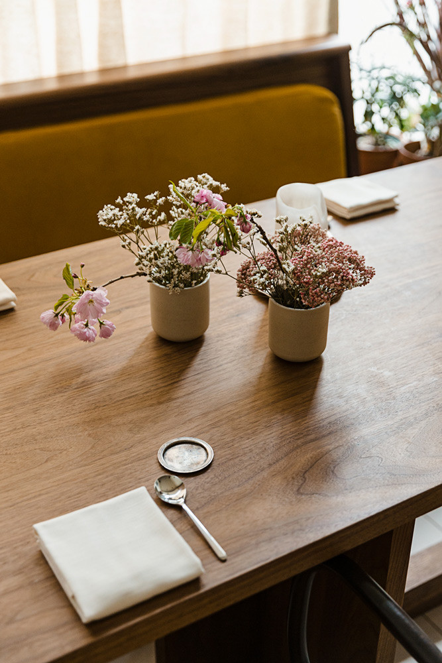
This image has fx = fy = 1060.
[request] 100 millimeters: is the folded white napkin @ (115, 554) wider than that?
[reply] yes
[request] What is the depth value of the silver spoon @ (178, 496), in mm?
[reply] Somewhere near 1338 millimeters.
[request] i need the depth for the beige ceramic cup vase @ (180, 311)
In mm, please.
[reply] Close to 1585 millimeters.
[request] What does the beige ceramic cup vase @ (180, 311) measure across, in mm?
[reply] 91 millimeters wide.
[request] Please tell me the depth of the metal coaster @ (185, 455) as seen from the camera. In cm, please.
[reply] Around 140.8 centimeters.
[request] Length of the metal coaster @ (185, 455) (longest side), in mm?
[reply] Estimated 72 millimeters.
